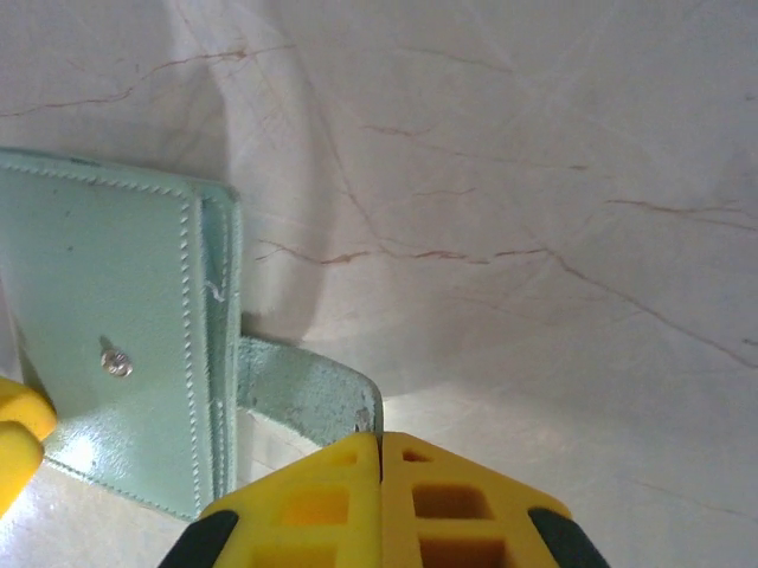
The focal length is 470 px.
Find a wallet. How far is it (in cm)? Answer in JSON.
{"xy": [120, 255], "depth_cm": 11.8}
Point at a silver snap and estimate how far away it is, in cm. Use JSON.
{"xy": [114, 360], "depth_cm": 12.9}
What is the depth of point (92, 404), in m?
0.138
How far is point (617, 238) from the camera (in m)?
0.093
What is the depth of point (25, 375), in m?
0.146
